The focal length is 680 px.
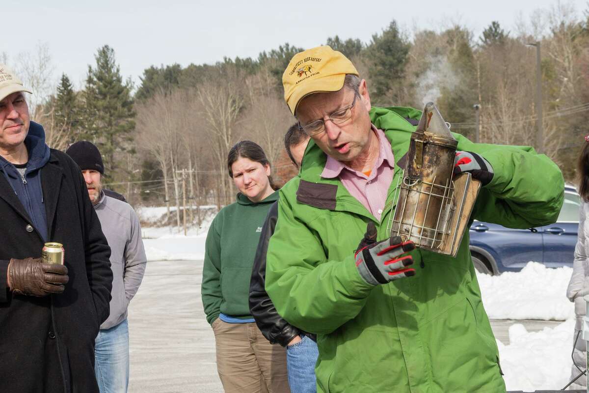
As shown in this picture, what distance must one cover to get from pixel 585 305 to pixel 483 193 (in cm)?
248

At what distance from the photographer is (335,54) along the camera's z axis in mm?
2615

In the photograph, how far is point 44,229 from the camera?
3.25 metres

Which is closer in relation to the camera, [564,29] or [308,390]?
[308,390]

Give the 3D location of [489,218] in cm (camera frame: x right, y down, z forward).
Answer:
(75, 9, 262)

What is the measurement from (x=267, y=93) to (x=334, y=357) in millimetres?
71170

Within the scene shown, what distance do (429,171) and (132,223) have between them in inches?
133

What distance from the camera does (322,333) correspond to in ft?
7.87

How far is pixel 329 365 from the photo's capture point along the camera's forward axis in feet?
8.14

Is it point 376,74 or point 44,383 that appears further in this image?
point 376,74

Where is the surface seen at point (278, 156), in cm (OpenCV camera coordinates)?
(-136, -336, 5800)

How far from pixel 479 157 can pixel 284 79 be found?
0.82 meters

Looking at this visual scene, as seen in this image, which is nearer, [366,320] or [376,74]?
[366,320]

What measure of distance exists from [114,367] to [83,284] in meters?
1.54

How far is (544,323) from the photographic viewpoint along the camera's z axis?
31.7ft

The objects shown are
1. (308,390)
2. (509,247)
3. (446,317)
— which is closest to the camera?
(446,317)

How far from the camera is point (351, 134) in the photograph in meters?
2.56

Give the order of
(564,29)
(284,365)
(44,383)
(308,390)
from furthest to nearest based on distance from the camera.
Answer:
(564,29) → (284,365) → (308,390) → (44,383)

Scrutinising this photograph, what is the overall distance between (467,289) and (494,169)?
18.0 inches

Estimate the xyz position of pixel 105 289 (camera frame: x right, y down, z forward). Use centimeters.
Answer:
(-100, 49, 360)

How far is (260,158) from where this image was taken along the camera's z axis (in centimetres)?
492

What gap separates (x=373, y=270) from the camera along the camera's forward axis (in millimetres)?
2061

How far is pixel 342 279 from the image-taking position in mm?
2135
